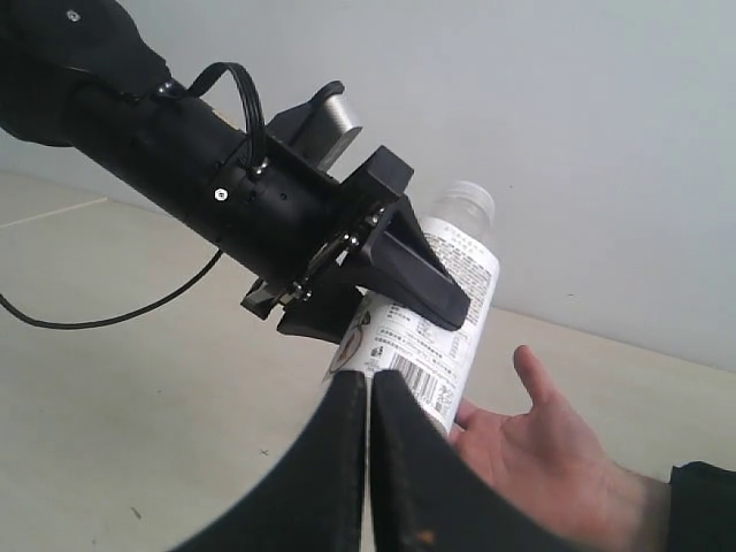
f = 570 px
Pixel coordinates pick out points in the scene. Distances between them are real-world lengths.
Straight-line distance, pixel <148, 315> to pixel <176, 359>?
9.7 centimetres.
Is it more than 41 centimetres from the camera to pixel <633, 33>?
Yes.
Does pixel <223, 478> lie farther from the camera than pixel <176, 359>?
No.
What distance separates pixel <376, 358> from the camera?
24.0 centimetres.
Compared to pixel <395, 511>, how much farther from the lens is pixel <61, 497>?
34.1 centimetres.
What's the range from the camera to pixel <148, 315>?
64.2 centimetres.
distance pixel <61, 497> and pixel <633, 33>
63.8 centimetres.
